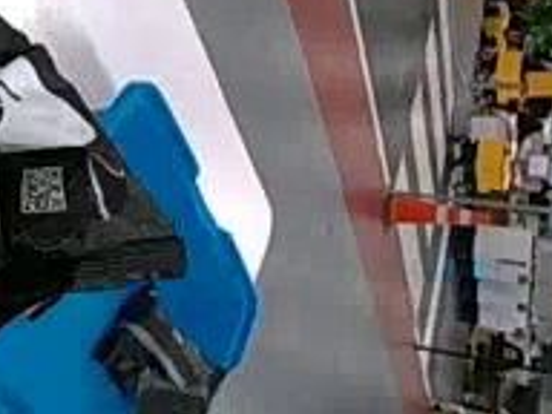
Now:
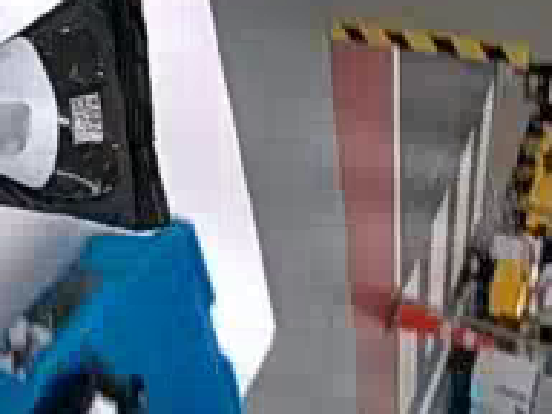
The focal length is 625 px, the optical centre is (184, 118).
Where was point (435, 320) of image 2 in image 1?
[429, 205]
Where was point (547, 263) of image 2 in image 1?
[524, 136]
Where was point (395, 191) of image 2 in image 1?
[368, 93]
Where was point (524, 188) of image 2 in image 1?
[490, 68]
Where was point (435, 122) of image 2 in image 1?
[395, 21]
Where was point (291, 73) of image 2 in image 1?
out of view
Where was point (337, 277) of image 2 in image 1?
[329, 185]
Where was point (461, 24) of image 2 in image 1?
out of view
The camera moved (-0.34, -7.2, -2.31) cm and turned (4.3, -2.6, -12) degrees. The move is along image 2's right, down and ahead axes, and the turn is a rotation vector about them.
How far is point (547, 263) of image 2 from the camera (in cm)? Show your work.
In image 1: (524, 136)
Lens distortion: small
Corrected for the turn = (524, 136) rotated by (-4.3, 2.6, 12) degrees = (548, 260)
Shift in y = 260 - 263 = -3 px, too small to triangulate
Depth by eye ≈ 873.9 cm
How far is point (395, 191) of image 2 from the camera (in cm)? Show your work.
In image 1: (368, 93)
Lens distortion: small
Corrected for the turn = (368, 93) rotated by (-4.3, 2.6, 12) degrees = (396, 182)
Shift in y = 182 - 191 = -9 px, too small to triangulate
Depth by eye ≈ 426.2 cm
